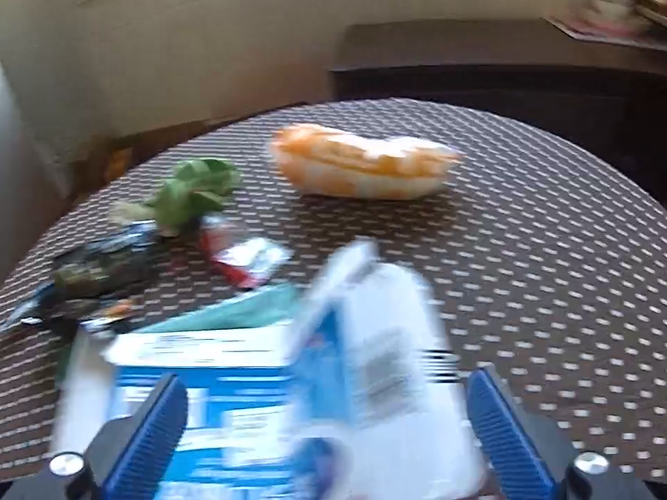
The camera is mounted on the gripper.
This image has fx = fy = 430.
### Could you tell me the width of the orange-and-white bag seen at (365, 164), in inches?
1.7

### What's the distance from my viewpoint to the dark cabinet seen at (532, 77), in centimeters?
66.4

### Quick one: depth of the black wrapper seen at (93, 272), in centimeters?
27.8

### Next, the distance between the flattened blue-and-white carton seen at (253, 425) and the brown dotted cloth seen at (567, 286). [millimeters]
183

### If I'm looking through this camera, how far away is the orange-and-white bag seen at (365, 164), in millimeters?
277

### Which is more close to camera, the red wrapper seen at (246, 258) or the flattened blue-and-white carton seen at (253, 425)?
flattened blue-and-white carton

